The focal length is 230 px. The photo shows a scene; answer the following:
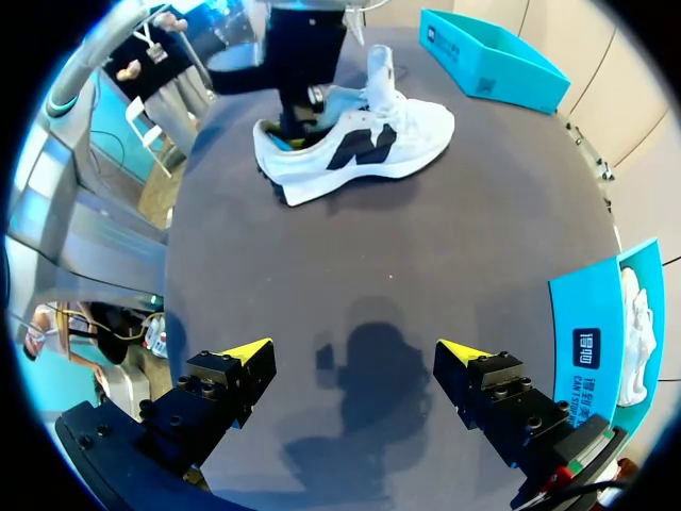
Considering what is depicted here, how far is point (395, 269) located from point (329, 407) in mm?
196

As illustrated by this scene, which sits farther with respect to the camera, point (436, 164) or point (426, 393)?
point (436, 164)

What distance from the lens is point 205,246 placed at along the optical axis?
309mm

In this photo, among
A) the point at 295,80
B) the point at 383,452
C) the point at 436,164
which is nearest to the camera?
the point at 295,80

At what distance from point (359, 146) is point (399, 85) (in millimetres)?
282

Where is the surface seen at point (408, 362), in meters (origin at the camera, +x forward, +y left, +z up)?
(0.247, -0.064, -0.121)

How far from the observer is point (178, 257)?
31.1cm

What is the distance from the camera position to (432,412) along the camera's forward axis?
22.7 cm

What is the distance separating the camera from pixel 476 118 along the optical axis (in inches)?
12.89

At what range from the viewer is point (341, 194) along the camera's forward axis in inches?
12.07

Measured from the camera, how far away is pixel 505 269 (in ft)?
0.854

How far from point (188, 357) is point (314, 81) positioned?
0.414 meters

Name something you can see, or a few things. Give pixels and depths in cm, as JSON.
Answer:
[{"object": "table", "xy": [426, 277], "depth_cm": 26.9}]

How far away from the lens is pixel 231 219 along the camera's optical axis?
31.6 cm

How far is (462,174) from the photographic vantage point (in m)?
0.299

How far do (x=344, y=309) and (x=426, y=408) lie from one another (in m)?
0.168

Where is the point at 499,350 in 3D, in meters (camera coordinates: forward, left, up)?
(0.236, -0.192, -0.118)

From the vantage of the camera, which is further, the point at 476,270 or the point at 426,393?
the point at 476,270
